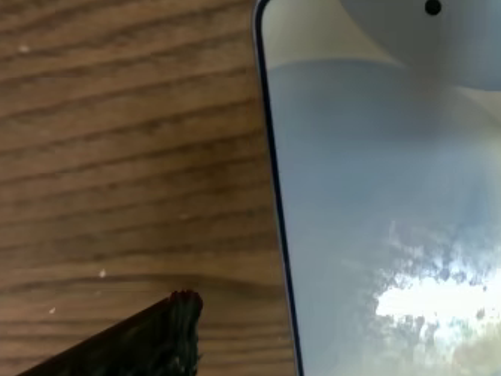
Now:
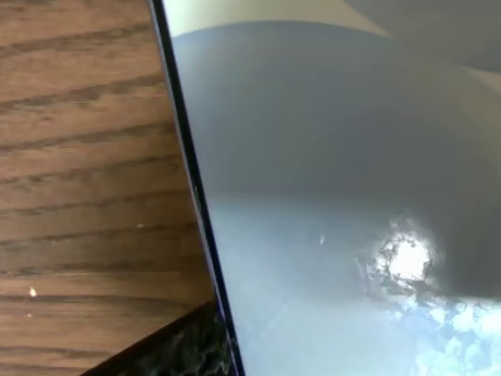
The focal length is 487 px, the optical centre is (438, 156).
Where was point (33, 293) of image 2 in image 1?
[103, 274]
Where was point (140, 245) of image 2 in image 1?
[184, 232]
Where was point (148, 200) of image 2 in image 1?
[191, 198]
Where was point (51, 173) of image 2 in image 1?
[123, 182]
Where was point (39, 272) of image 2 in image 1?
[108, 257]
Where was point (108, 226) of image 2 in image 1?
[161, 219]
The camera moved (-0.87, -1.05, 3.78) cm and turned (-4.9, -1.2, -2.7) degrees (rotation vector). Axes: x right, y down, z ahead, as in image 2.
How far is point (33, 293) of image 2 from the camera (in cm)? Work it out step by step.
Same point in image 1: (103, 274)
Lens distortion: too large to triangulate
Depth by eye ≈ 9.4 cm
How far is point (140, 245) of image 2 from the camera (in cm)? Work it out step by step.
Same point in image 1: (184, 232)
Lens distortion: small
Without the rotation = (184, 232) rotated by (4.9, 1.2, 2.7) degrees = (197, 178)
Disparity in y = 178 − 245 = -67 px
Pixels from centre = 178 − 156 = 22 px
Depth = (focal length × move down − pixels from centre × move ahead) / disparity = (487 × (-1.05) − 22 × 3.78) / (-67) = (-511.35 − 83.16) / (-67) = -594.51 / (-67) = 8.9 cm
